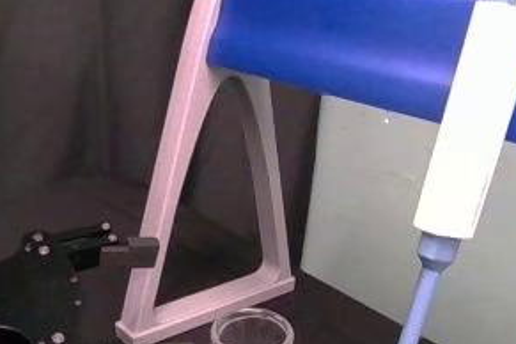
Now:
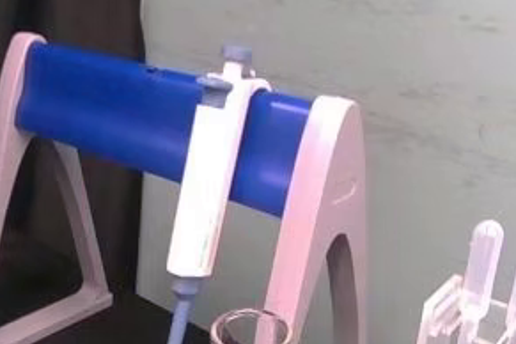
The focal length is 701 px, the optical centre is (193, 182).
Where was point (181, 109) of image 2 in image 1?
[436, 24]
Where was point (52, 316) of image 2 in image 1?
[227, 296]
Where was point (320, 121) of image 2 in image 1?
out of view
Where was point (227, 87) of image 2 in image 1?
out of view
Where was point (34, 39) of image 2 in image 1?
out of view
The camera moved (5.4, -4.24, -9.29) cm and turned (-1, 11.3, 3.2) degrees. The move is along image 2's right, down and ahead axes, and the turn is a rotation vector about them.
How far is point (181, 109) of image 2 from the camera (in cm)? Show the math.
In image 1: (436, 24)
Lens distortion: small
Without the rotation = (436, 24) rotated by (1, -11.3, -3.2) degrees = (281, 9)
Shift in x = 281 − 181 = 100 px
Pixels from centre = 281 − 193 = 88 px
Depth = (focal length × move right − pixels from centre × move ahead) / shift = (701 × 5.4 − 88 × (-9.29)) / 100 = (3785.4 − (-817.52)) / 100 = 4602.92 / 100 = 46.0 cm
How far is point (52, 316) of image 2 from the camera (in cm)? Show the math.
In image 1: (227, 296)
Lens distortion: small
Without the rotation = (227, 296) rotated by (1, -11.3, -3.2) degrees = (94, 286)
Shift in x = 94 − 52 = 42 px
Pixels from centre = 94 − 193 = -99 px
Depth = (focal length × move right − pixels from centre × move ahead) / shift = (701 × 5.4 − (-99) × (-9.29)) / 42 = (3785.4 − 919.71) / 42 = 2865.69 / 42 = 68.2 cm
